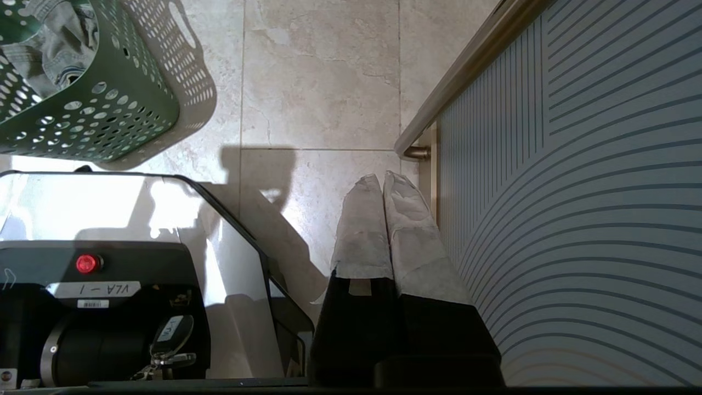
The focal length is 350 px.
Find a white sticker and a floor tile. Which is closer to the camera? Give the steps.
White sticker: pixel (84, 288), depth ≈ 46.0 cm
Floor tile: pixel (322, 44), depth ≈ 74.0 cm
Depths: 46.0 < 74.0
Answer: white sticker
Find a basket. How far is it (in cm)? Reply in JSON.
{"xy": [113, 111], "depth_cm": 51.7}
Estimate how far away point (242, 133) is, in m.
0.724
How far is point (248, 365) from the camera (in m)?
0.466
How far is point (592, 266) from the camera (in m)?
0.247
